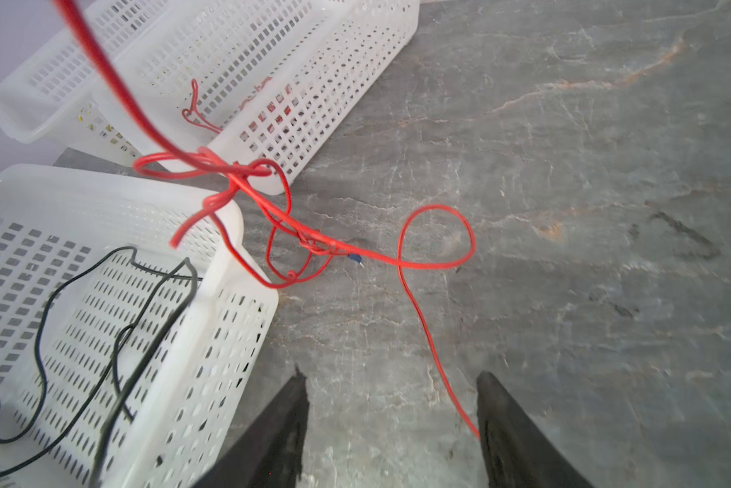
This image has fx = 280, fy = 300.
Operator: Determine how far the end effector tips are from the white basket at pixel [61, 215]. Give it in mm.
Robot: My estimate: 420 millimeters.
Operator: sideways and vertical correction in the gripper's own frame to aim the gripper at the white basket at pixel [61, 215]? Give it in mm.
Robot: Go 356 millimeters left and 37 millimeters down.
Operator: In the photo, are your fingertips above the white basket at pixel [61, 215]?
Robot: No.
